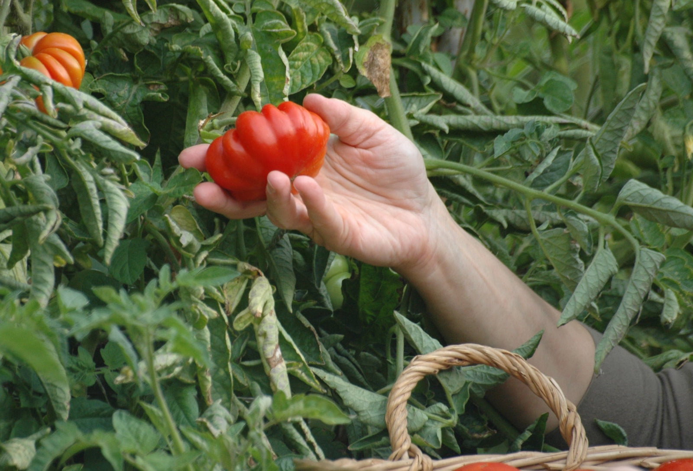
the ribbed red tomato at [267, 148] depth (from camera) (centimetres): 61
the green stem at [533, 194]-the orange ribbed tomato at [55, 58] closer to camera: orange ribbed tomato
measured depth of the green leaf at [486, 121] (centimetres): 76
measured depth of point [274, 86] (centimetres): 67
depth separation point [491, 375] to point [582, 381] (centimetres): 14
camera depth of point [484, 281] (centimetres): 75
